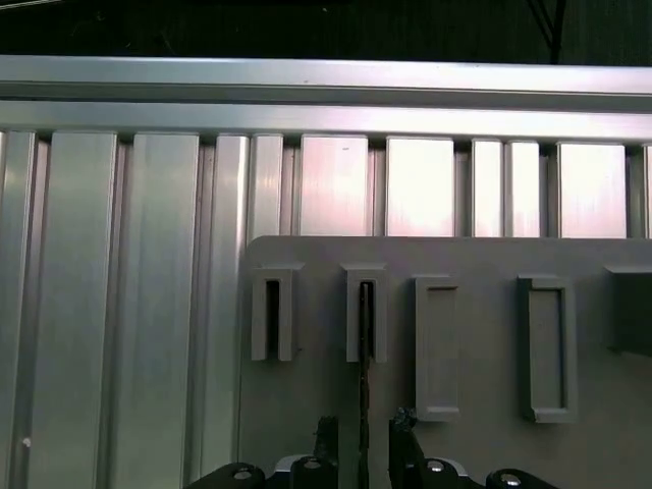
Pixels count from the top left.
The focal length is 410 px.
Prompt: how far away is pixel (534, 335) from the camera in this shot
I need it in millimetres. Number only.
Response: 166

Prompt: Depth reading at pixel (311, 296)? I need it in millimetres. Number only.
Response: 175

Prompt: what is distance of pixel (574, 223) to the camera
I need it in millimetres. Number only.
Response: 182

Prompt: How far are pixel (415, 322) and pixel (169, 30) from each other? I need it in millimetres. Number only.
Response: 1118

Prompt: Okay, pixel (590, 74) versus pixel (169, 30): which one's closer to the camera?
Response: pixel (590, 74)

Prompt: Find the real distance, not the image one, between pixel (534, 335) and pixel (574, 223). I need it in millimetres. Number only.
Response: 57

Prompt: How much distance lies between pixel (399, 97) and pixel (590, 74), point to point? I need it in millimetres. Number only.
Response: 89

